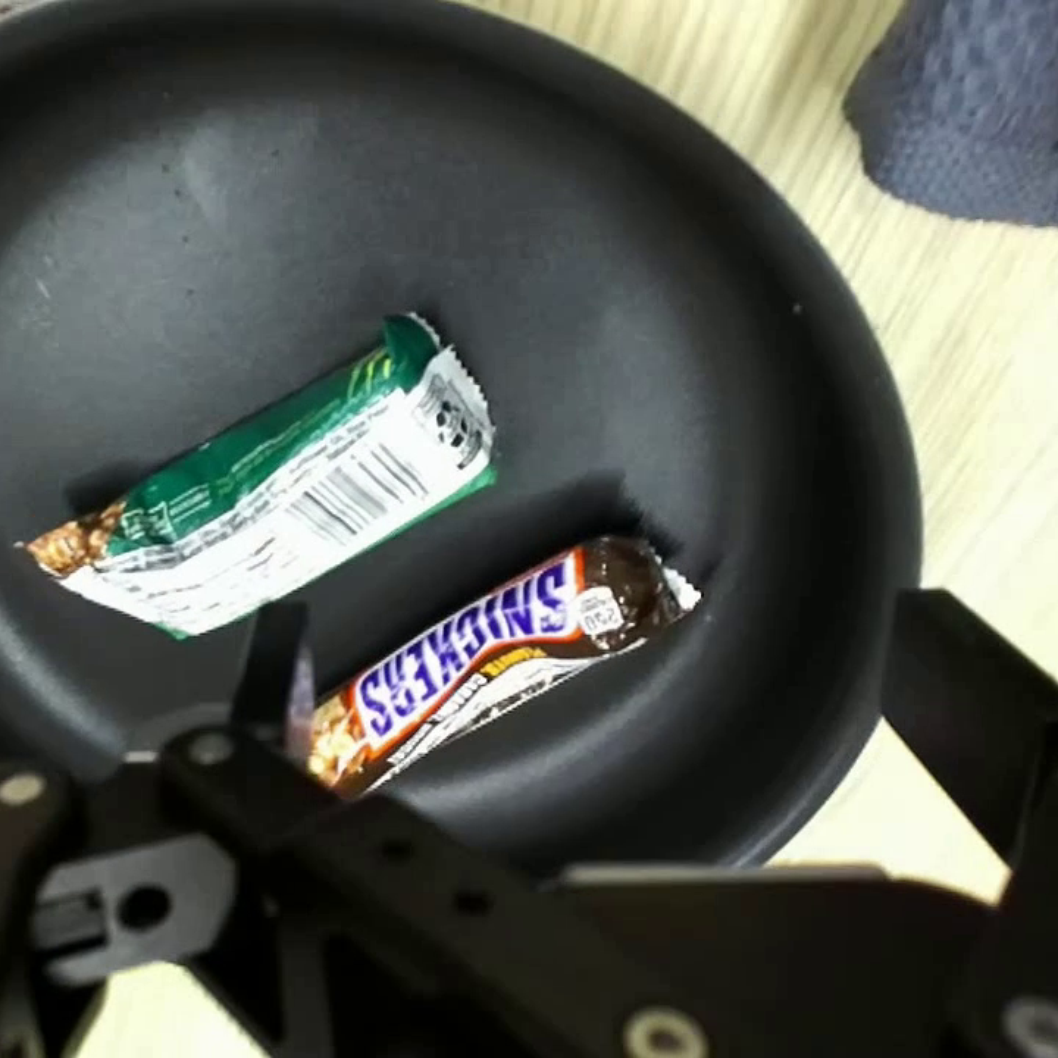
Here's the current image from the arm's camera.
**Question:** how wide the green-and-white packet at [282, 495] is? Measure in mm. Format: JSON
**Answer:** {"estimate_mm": 46}

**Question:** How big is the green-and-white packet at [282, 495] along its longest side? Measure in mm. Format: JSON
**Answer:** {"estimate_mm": 119}

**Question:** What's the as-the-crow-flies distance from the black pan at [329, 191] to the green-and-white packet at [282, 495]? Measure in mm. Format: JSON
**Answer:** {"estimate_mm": 74}

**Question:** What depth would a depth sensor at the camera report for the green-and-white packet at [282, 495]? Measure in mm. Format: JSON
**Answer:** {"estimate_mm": 267}

